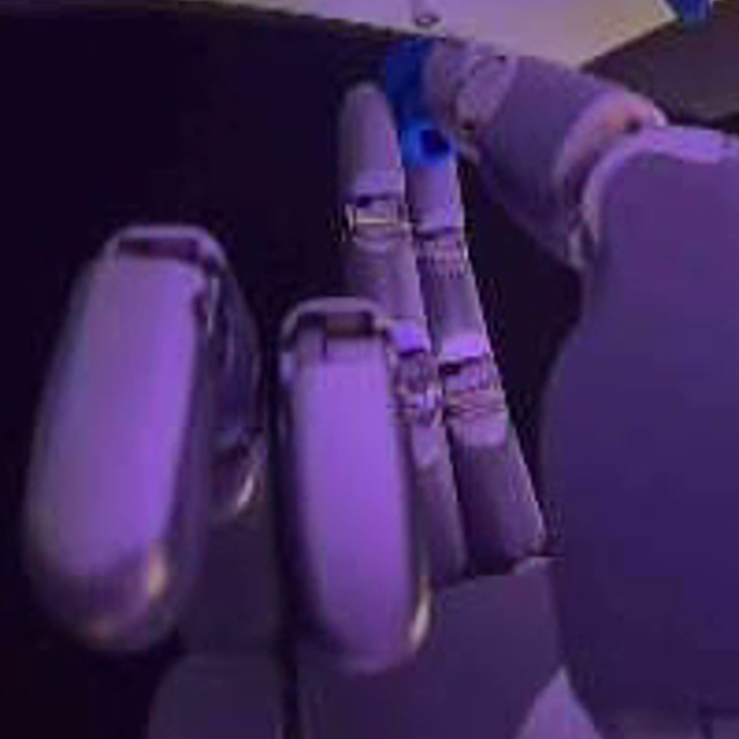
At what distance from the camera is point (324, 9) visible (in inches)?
5.85

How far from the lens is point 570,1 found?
16.8 cm

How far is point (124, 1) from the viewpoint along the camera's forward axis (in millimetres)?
120

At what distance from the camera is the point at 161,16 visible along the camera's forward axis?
5.10 inches

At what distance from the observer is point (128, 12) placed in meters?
0.124

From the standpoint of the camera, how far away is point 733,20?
0.195 m

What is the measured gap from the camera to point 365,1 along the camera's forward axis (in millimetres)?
149

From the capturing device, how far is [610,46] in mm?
222
